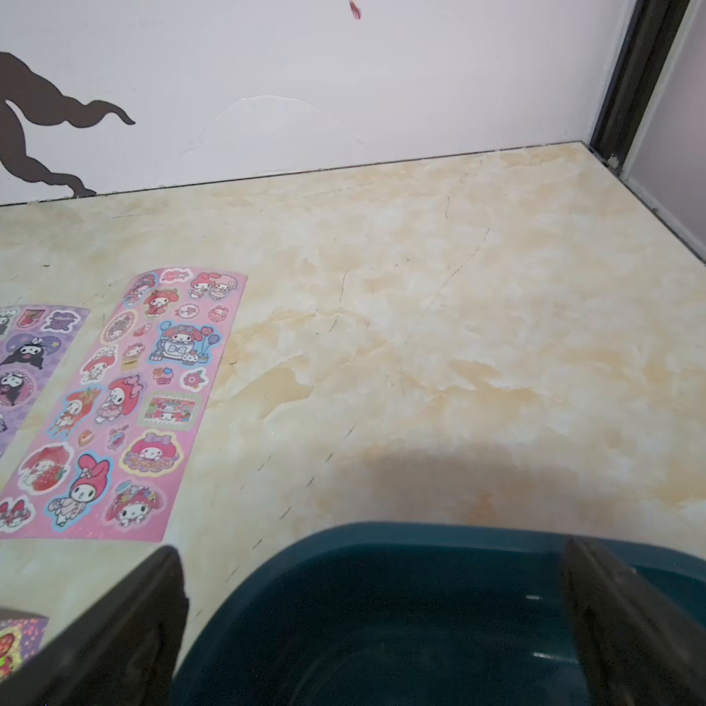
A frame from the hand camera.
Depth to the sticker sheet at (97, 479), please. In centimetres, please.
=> Close to 19.2 centimetres.
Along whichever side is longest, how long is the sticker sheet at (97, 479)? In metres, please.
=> Estimated 0.172 metres.
